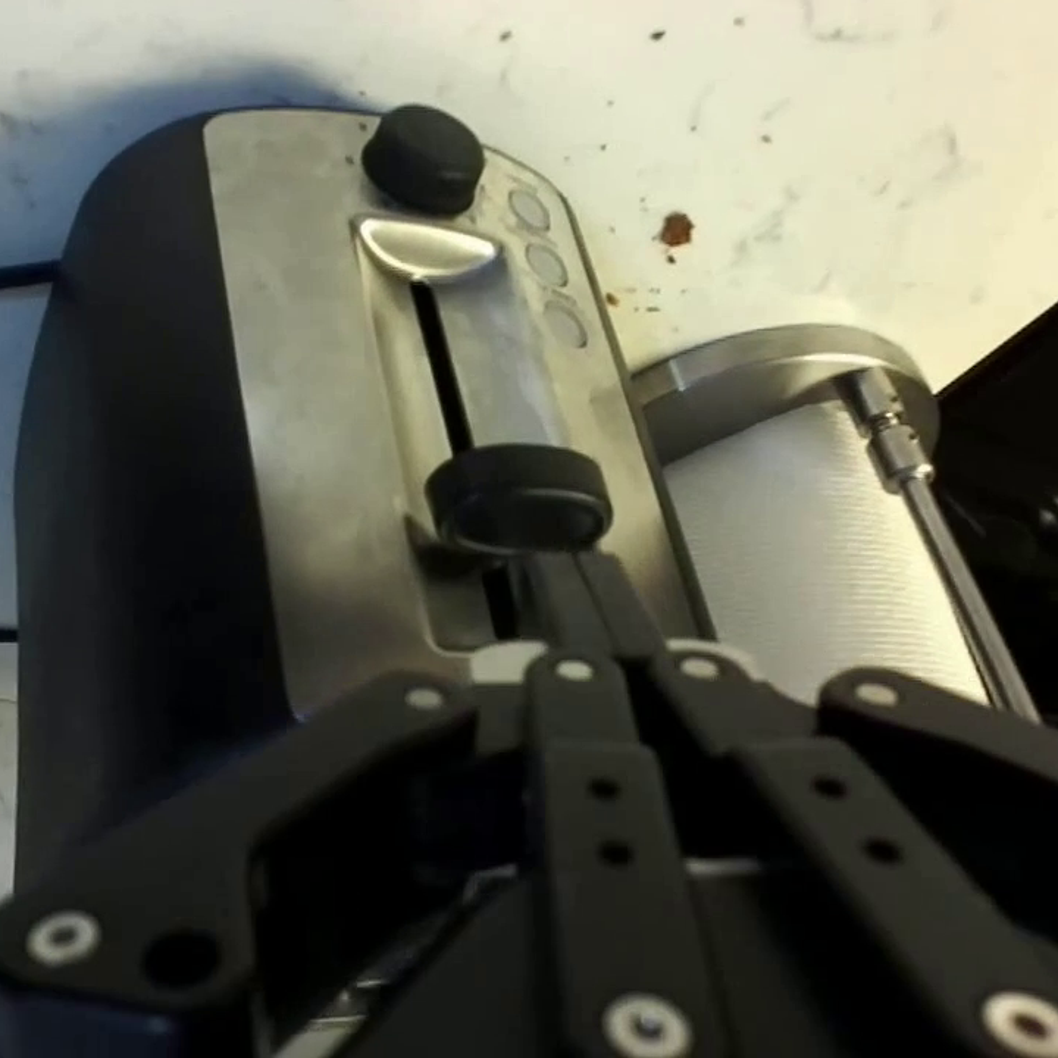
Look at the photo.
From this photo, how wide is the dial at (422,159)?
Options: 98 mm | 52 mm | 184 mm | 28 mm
28 mm
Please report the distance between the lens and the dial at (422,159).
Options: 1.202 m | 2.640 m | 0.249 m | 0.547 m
0.249 m
